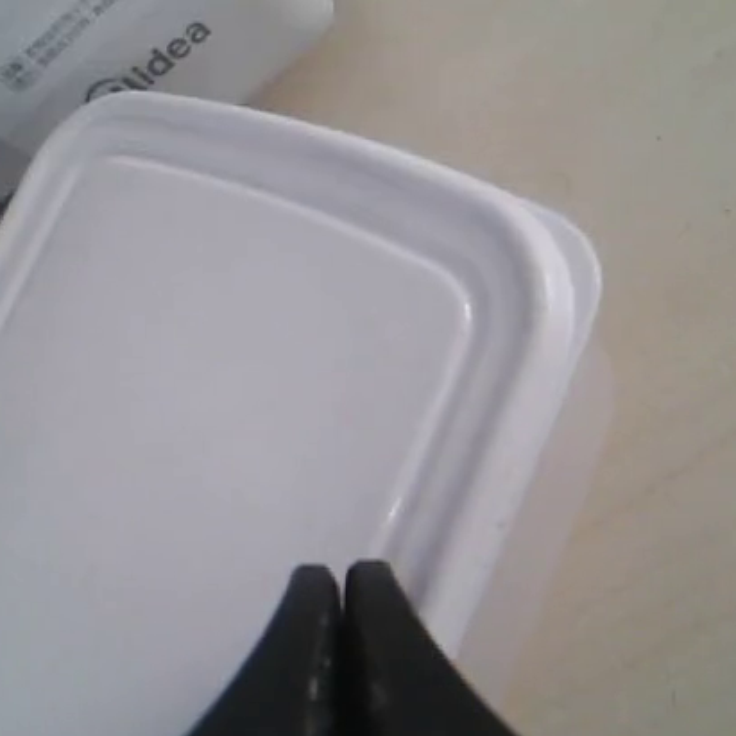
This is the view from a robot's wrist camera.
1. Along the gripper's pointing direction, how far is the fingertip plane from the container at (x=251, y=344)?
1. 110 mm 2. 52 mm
2
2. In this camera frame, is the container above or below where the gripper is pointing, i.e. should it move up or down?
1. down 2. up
2
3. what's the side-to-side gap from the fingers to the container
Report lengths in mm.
left: 15 mm
